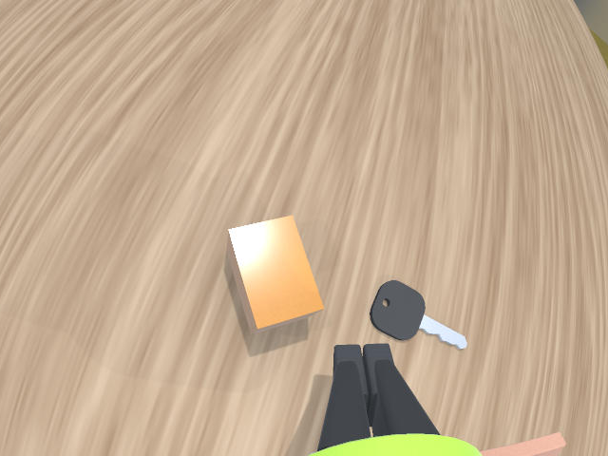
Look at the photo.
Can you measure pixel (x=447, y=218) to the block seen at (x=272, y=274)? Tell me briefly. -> About 11.6 cm, straight-line.
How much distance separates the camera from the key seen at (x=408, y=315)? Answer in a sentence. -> Its depth is about 16.9 cm.
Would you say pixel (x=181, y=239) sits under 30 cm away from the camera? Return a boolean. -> True
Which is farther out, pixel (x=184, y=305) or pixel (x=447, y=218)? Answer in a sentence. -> My answer is pixel (x=447, y=218).
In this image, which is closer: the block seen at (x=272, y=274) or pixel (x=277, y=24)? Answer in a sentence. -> That would be the block seen at (x=272, y=274).
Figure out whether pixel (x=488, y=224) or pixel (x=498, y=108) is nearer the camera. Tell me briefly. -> Closer: pixel (x=488, y=224)
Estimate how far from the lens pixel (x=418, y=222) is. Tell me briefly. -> Somewhere near 19.4 cm.
